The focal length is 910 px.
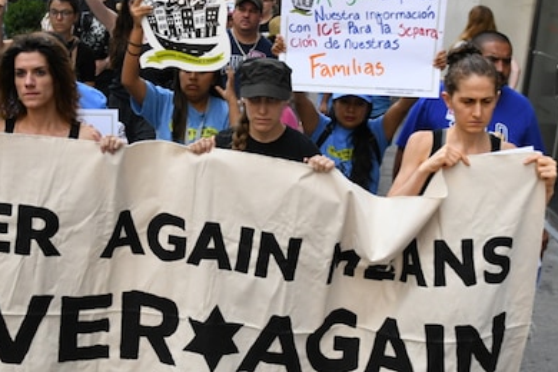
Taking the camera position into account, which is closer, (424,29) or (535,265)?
(535,265)

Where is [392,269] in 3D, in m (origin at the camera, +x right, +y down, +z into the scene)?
(0.42, 0.31, 3.47)

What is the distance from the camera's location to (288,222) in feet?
11.2

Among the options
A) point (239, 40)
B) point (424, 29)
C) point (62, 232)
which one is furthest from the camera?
point (239, 40)

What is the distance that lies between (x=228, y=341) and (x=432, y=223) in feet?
2.88

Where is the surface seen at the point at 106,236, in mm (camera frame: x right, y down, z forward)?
(-653, 192, 3417)

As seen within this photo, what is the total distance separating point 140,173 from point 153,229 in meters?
0.22

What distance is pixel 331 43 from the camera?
476cm

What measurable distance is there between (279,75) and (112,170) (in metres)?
0.82

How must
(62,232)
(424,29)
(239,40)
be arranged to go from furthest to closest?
(239,40) > (424,29) > (62,232)

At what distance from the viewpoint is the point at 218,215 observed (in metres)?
3.43

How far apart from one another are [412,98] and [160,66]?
1341 mm

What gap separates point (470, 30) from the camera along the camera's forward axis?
6.74 metres

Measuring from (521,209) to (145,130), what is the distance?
6.53 feet

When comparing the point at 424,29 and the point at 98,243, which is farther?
the point at 424,29

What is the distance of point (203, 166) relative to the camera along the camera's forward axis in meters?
3.42

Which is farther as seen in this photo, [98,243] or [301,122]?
[301,122]

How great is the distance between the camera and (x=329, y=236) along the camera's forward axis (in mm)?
3419

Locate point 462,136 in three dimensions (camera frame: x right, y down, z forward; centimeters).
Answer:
(72, -20, 370)

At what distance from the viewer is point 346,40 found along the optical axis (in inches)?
187

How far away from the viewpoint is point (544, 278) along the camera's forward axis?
6766mm

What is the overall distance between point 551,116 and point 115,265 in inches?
269

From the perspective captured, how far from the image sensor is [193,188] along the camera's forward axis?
135 inches
